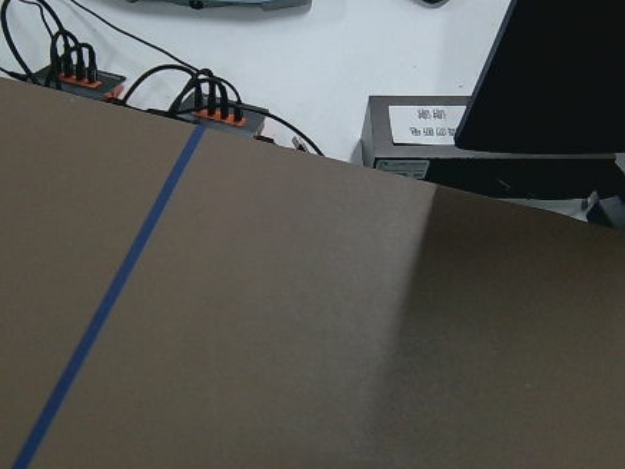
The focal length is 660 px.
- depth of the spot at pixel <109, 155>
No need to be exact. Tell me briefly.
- Depth: 22 in.
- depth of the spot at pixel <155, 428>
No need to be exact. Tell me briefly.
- Depth: 18 in.
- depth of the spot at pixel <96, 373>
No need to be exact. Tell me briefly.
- Depth: 19 in.
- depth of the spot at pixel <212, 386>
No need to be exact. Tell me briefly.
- Depth: 19 in.
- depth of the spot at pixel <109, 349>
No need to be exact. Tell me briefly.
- Depth: 19 in.
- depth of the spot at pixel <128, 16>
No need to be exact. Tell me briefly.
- Depth: 32 in.
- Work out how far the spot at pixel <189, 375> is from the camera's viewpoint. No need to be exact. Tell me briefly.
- 19 in, roughly.
